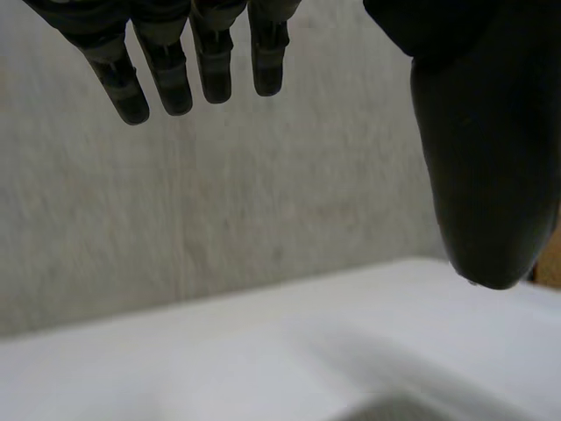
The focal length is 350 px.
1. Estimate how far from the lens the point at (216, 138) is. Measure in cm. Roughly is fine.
About 68 cm
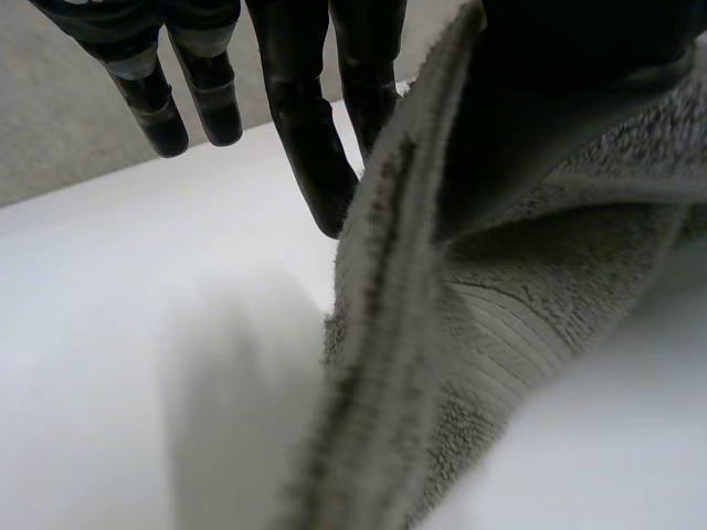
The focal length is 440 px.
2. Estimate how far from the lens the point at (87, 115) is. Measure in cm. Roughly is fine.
About 56 cm
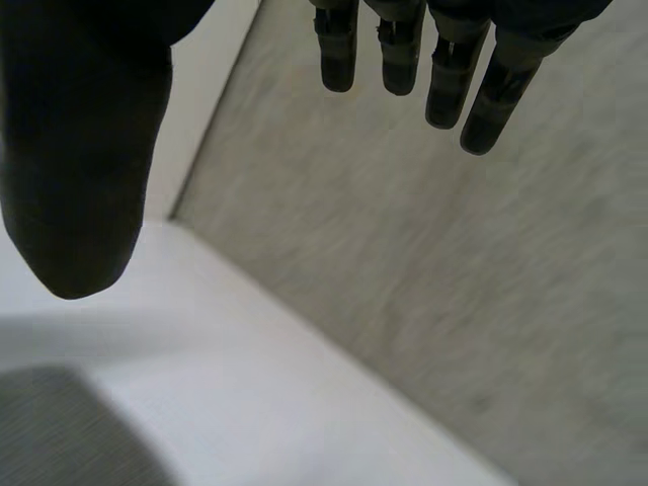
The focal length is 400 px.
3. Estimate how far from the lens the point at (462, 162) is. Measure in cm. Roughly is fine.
About 64 cm
